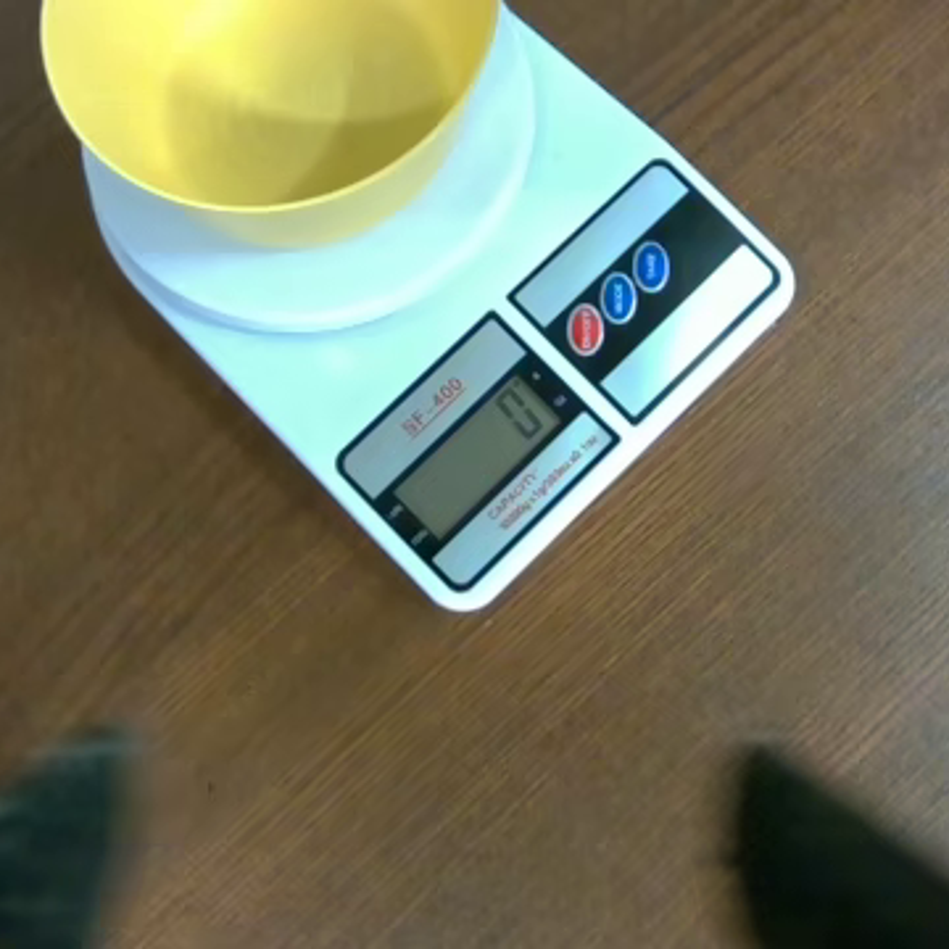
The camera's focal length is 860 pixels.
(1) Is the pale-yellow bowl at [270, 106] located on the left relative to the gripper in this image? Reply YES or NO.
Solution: YES
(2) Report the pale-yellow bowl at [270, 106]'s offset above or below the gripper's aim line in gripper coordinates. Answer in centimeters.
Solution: up 5.9 centimeters
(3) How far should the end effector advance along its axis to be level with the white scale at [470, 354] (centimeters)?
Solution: 18.0 centimeters
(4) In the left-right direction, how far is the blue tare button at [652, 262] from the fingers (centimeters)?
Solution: right 6.7 centimeters
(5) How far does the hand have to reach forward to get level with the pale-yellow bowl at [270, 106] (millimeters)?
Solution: 213 millimeters
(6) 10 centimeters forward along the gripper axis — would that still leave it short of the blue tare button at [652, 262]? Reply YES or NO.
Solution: YES
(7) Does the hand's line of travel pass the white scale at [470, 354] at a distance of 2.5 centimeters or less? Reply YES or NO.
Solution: YES
